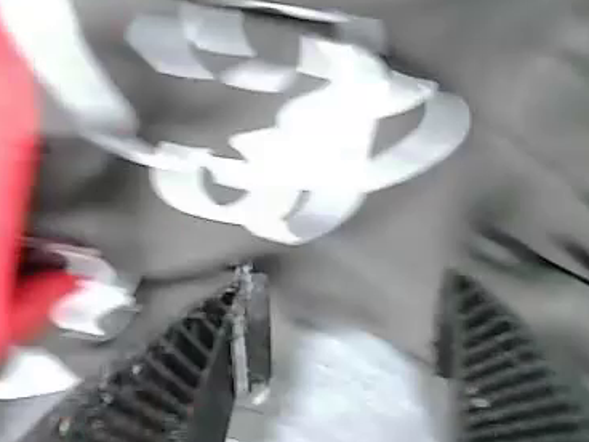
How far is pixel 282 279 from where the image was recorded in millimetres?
240

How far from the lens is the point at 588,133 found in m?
0.239

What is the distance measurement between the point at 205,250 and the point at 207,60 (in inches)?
2.37

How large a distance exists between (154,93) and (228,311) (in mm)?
113

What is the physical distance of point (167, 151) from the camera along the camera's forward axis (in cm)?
22.6

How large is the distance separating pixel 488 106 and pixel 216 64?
89mm

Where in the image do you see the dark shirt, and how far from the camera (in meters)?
(524, 12), 0.226 meters

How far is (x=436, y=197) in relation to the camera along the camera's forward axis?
23.8 centimetres

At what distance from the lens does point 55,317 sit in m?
0.232

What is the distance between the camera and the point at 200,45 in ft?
0.705

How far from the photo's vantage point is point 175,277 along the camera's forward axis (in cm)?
23.6

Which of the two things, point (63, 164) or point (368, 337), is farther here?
point (368, 337)

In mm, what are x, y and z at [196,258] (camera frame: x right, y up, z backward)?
(-31, -12, -233)

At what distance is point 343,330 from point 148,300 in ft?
0.215

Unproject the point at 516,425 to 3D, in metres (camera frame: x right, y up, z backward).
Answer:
(0.028, -0.026, -0.093)

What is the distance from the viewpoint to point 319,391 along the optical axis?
0.250 meters
